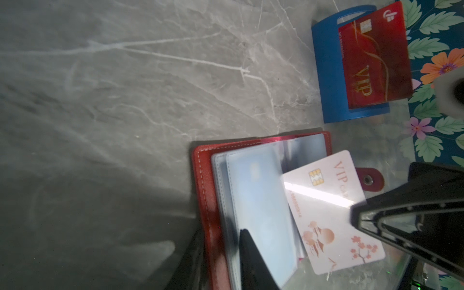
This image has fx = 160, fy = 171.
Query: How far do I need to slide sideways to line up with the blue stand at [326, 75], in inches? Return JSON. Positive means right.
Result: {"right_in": 4.6}
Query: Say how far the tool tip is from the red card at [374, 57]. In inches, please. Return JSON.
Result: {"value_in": 8.6}
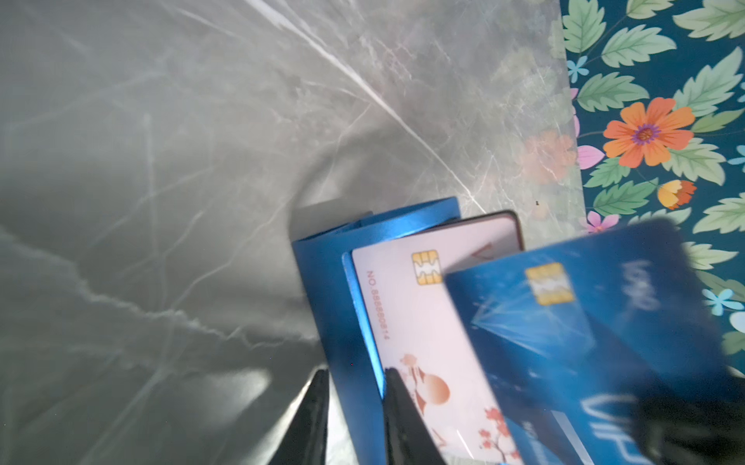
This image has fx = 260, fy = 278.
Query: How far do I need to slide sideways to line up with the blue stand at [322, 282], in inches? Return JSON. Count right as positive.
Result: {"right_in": -0.5}
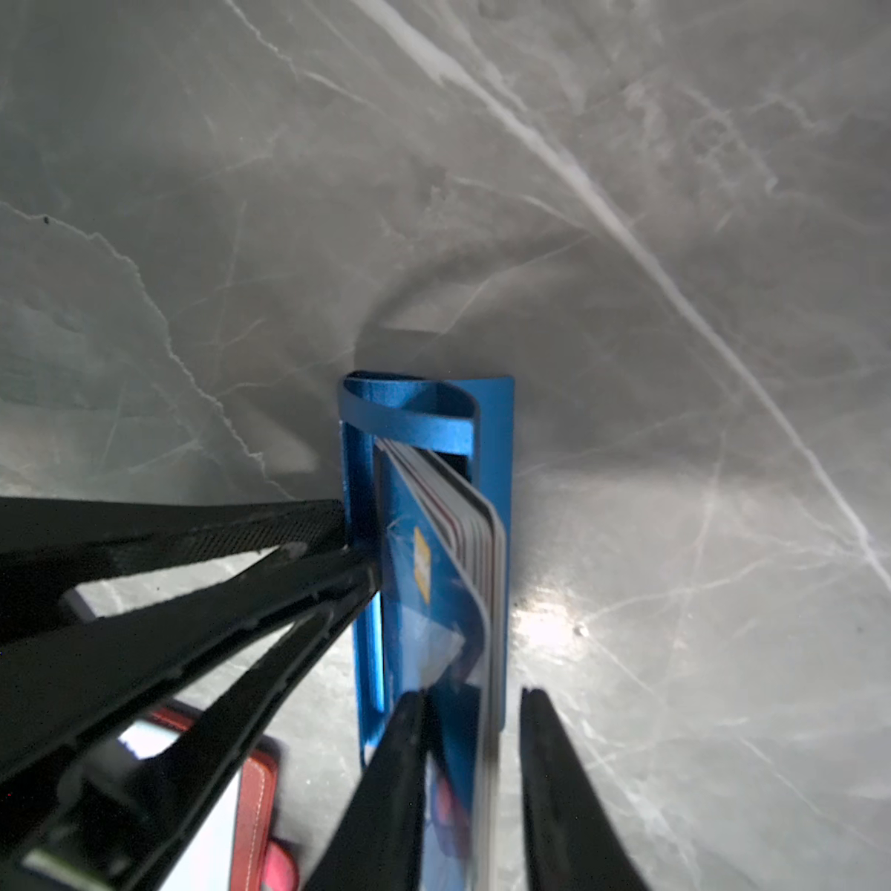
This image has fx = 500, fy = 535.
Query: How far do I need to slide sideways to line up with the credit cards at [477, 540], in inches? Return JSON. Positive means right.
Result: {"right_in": 0.1}
